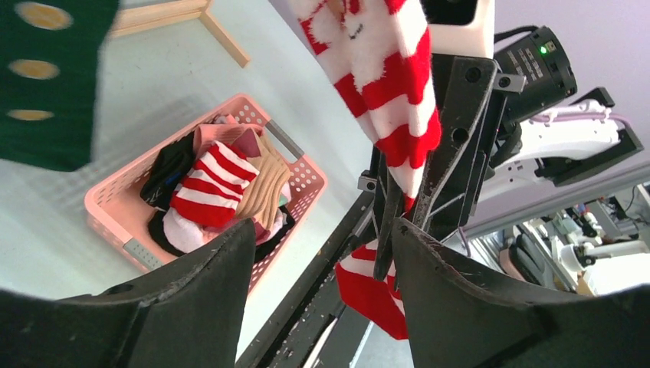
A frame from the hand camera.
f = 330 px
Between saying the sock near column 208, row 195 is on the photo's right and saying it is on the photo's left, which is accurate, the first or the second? the second
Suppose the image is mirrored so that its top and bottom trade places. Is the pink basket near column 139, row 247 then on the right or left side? left
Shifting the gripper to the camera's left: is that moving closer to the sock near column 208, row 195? yes
